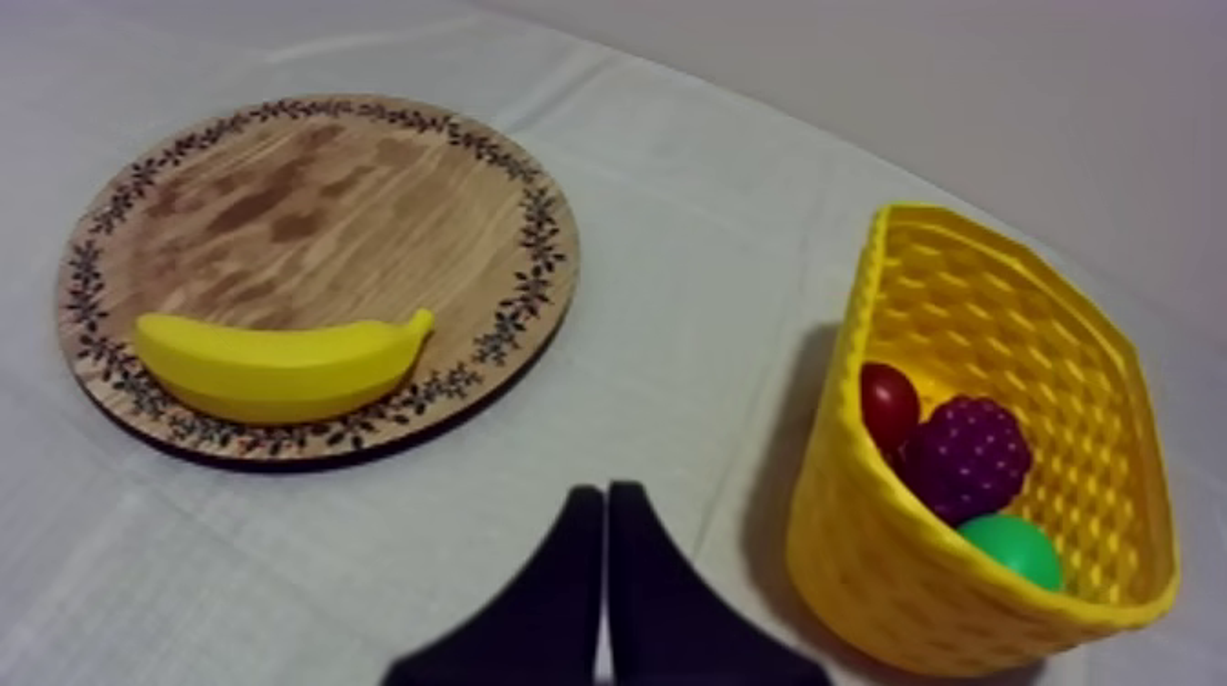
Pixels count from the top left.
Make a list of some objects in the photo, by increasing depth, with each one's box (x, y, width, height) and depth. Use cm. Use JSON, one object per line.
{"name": "yellow toy banana", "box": [135, 310, 300, 115], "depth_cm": 25.4}
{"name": "green plastic ball", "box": [957, 514, 106, 77], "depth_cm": 27.2}
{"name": "red toy fruit", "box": [897, 396, 136, 131], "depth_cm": 30.6}
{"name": "red toy fruit", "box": [860, 363, 60, 97], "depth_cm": 32.9}
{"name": "yellow basket", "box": [787, 206, 393, 471], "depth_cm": 37.3}
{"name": "round wooden board", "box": [57, 95, 522, 368], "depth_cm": 37.9}

